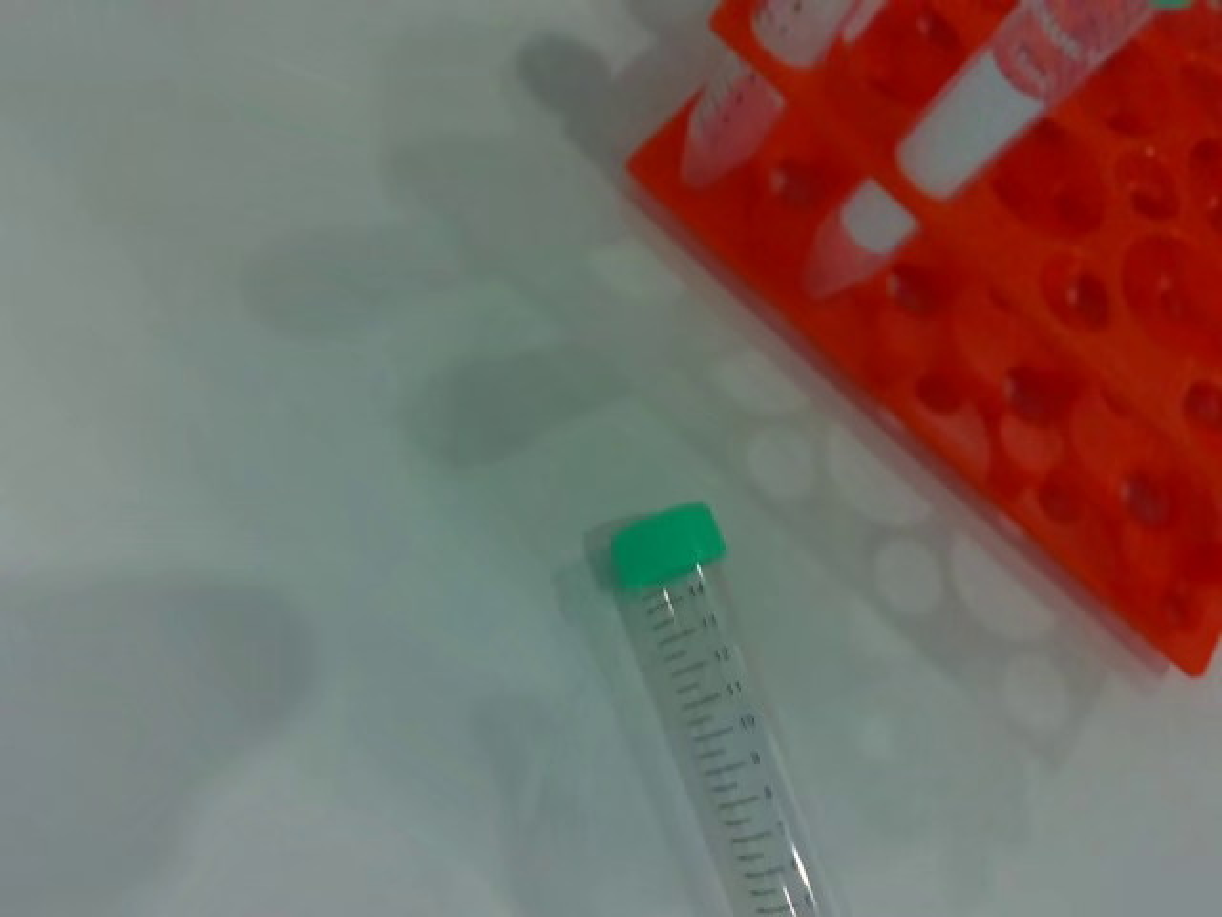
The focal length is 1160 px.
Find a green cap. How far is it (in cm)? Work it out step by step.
Pixel: (663, 545)
Edges: (615, 567), (716, 526)
Size in pixels = sqrt((716 - 615)^2 + (567 - 526)^2) = 109 px
True size: about 2.0 cm
Distance = focal length * true size / size in pixels = 1160 * 2.0 / 109 = 21.3 cm
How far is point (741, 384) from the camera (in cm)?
25.1
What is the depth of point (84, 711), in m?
0.188
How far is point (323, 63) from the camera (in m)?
0.243
